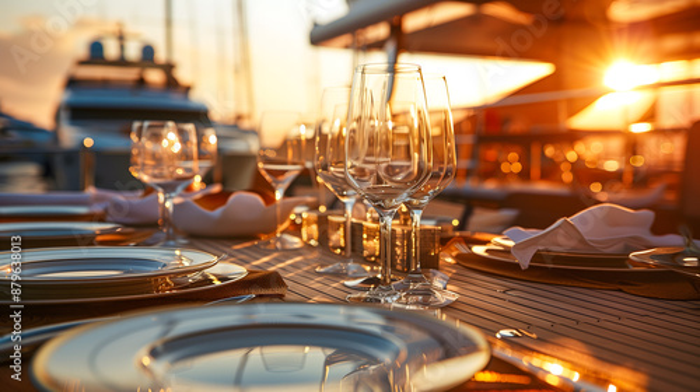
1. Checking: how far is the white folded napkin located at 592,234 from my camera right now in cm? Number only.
115.4
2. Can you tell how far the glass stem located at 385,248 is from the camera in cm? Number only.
92.8
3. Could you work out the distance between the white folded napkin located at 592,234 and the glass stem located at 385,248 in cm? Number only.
33.6
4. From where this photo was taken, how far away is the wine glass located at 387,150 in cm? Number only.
91.8
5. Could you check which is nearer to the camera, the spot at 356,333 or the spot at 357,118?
spot at 356,333
